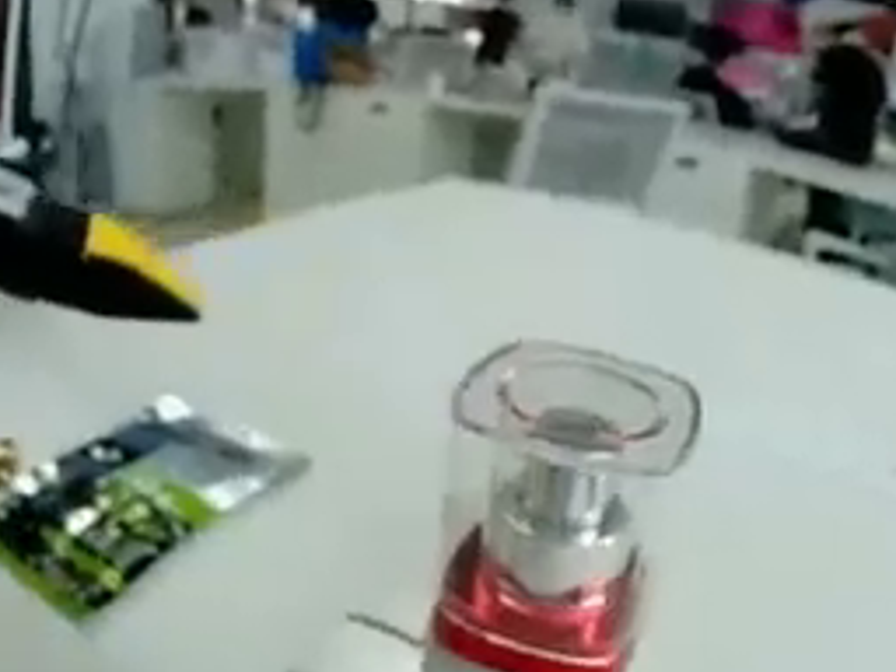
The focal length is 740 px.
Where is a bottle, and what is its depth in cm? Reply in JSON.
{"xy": [572, 432], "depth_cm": 11.2}
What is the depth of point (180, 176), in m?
3.306
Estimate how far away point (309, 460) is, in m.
0.394
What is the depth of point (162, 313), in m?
0.234
